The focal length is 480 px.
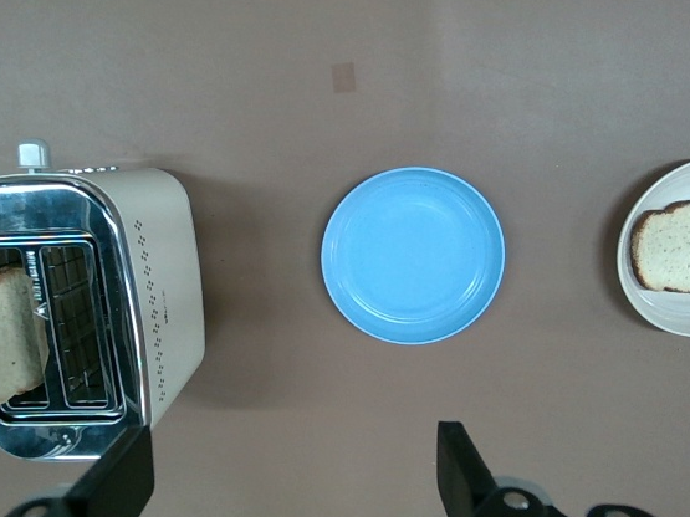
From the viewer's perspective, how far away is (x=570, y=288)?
1.824ft

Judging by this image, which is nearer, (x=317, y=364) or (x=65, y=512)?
(x=65, y=512)

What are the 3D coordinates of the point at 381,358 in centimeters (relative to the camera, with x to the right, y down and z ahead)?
(4.2, 11.9, 57.8)

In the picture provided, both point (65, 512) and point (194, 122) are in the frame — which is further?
point (194, 122)

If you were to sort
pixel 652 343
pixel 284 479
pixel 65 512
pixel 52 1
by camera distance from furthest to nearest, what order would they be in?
pixel 284 479, pixel 652 343, pixel 52 1, pixel 65 512

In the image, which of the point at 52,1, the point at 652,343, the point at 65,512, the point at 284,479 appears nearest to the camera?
the point at 65,512

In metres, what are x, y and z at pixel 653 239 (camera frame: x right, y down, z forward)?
(0.330, -0.021, 0.524)

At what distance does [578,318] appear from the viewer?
1.849 ft

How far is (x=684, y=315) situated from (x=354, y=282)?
37.0cm

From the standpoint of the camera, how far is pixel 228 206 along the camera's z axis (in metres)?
0.54

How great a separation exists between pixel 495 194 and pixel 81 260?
1.379 feet

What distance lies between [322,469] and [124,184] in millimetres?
423

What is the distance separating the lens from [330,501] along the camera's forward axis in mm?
625

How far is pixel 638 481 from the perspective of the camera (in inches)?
23.99

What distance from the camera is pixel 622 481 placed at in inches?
24.01

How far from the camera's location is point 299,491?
62.2 centimetres

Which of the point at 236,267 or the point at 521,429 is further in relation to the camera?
the point at 521,429

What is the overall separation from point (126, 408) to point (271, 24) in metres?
0.40

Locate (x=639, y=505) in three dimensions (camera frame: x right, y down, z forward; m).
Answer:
(0.369, 0.310, 0.617)

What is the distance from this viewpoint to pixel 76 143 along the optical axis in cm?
52.6

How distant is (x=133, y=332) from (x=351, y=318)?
0.24 meters

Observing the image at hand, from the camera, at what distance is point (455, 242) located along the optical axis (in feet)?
1.77

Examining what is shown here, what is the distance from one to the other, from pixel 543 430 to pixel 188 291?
1.487ft
